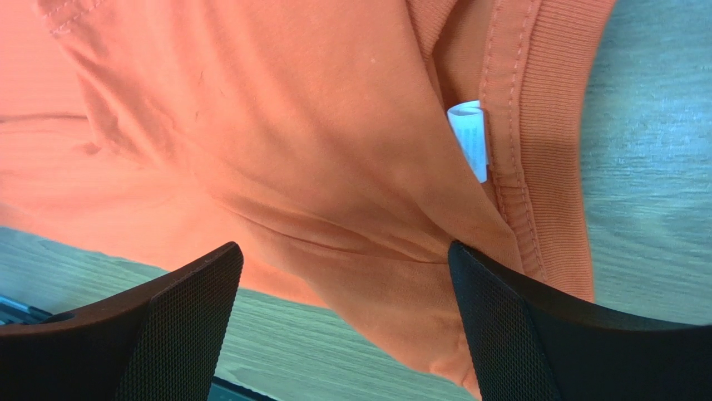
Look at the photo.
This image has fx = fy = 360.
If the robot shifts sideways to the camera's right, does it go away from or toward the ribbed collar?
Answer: toward
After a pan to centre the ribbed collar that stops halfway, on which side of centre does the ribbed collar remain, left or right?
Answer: right
